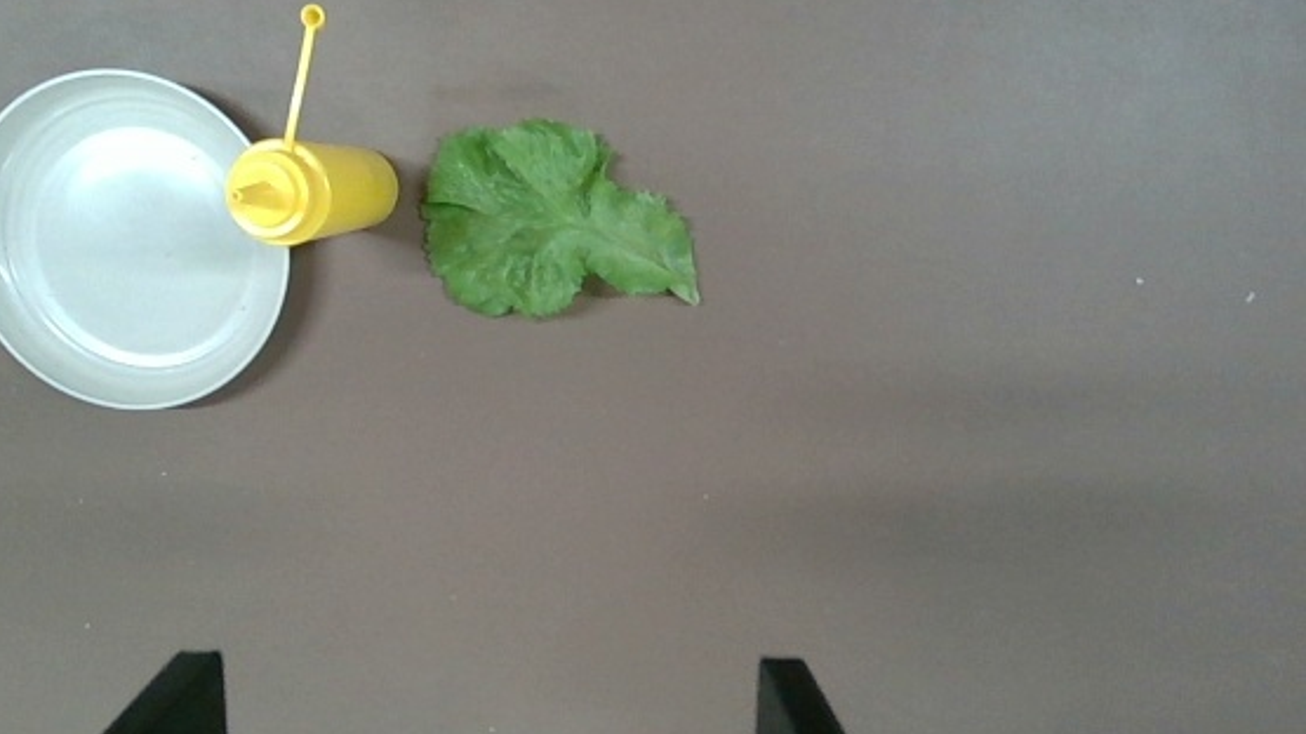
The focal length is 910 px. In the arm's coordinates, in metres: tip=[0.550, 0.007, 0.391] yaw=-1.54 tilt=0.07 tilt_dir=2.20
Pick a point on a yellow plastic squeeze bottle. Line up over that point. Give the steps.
Yellow plastic squeeze bottle: at (295, 191)
Where the gripper would land: (571, 346)
Gap right in the image ≈ -0.111 m
Gap up in the image ≈ 0.090 m
Image right, in the arm's axes = (cos(yaw), sin(yaw)) = (cos(-1.54), sin(-1.54)) = (0.031, -1.000)
Image up, in the arm's axes = (-sin(yaw), cos(yaw)) = (1.000, 0.031)
Move = gap right · image right + gap up · image up = -0.111 · (0.031, -1.000) + 0.090 · (1.000, 0.031) = (0.087, 0.114) m
Goal = tip + move = (0.550, 0.007) + (0.087, 0.114) = (0.637, 0.121) m
Distance to move = √(0.087² + 0.114²) = 0.143 m
Already lined up (within 0.02 m)? 0.143 ≥ 0.02, so no
